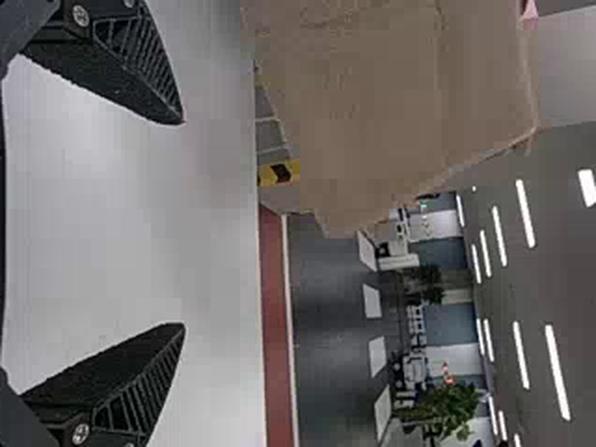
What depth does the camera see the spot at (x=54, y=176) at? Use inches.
Looks like 12.2 in.
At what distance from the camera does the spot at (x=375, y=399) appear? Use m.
Approximately 6.192 m.
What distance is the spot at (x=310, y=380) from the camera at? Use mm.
Looks like 3429 mm.
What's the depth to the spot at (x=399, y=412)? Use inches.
The depth is 307.7 in.
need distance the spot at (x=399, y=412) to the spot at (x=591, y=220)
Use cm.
About 568.7 cm apart.
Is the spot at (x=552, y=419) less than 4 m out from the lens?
No
